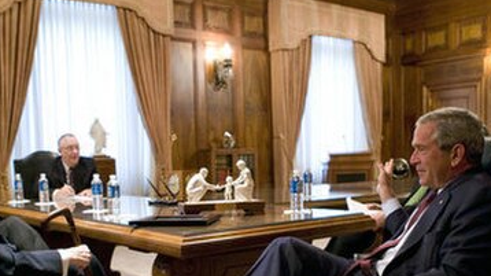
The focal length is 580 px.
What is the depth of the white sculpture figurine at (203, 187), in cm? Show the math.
Edges: (188, 202), (220, 185)
True size ~ 19.7 cm
Apparent size = sqrt((220 - 188)**2 + (202 - 185)**2) = 36 px
Depth = focal length * true size / apparent size = 580 * 19.7 / 36 = 317.4 cm
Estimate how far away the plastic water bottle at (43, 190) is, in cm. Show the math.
Edges: (43, 172), (44, 203)
True size ~ 19.9 cm
Apparent size = sqrt((44 - 43)**2 + (203 - 172)**2) = 31 px
Depth = focal length * true size / apparent size = 580 * 19.9 / 31 = 372.3 cm
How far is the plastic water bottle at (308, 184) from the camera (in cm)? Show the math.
Edges: (307, 169), (307, 198)
True size ~ 18.2 cm
Apparent size = 198 - 169 = 29 px
Depth = focal length * true size / apparent size = 580 * 18.2 / 29 = 364.0 cm
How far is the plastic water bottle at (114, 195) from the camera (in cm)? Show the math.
Edges: (113, 174), (113, 212)
True size ~ 21.4 cm
Apparent size = 212 - 174 = 38 px
Depth = focal length * true size / apparent size = 580 * 21.4 / 38 = 326.6 cm
